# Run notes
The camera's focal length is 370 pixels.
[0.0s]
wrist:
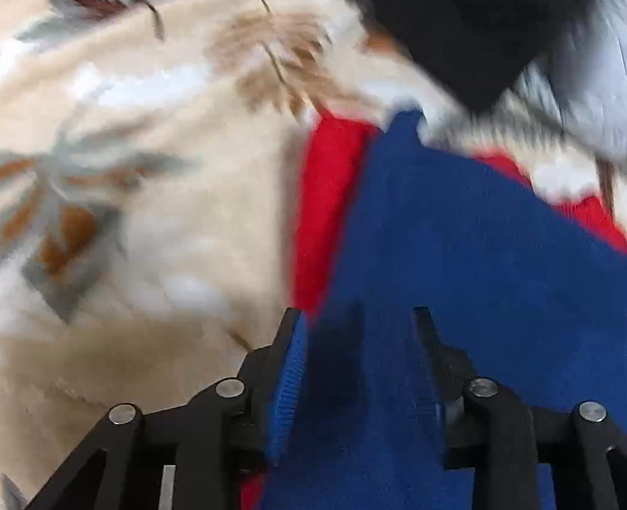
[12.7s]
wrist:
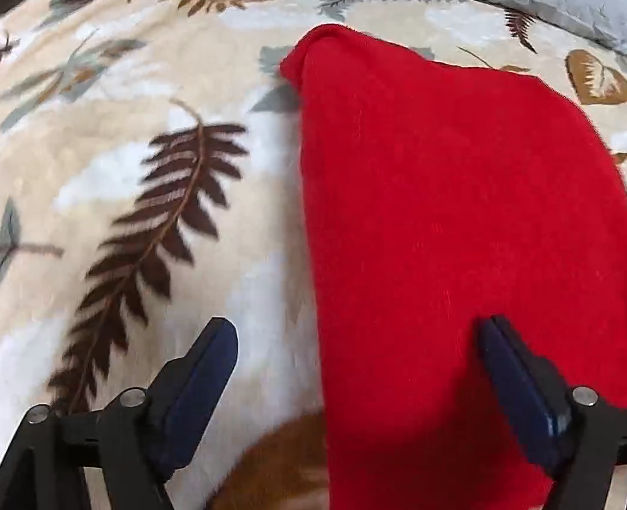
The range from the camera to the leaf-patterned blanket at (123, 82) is 22.1 centimeters.
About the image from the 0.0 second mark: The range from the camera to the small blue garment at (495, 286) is 17.7 centimeters.
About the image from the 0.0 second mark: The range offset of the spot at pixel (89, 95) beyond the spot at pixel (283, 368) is 9.4 centimeters.
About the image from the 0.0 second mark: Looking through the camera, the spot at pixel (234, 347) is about 15.4 centimeters away.
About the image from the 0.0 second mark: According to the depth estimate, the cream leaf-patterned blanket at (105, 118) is 18.2 centimeters from the camera.
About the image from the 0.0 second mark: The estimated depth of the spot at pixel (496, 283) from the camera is 17.8 centimeters.
